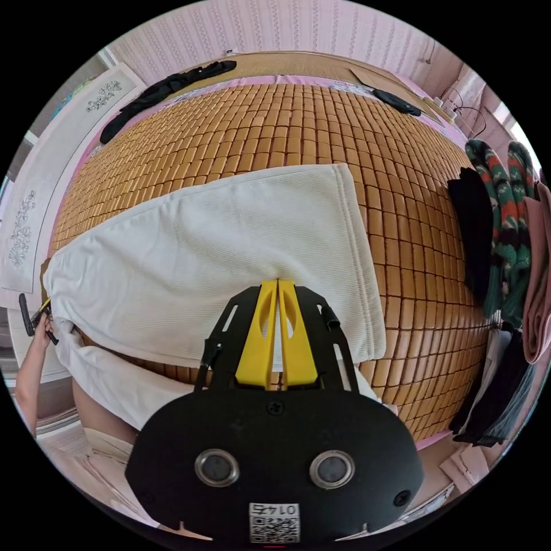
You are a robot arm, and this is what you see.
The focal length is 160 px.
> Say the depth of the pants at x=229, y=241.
~15.5 centimeters
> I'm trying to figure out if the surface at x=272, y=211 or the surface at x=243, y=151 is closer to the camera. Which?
the surface at x=272, y=211
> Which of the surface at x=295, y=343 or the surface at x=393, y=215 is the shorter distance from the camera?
the surface at x=295, y=343
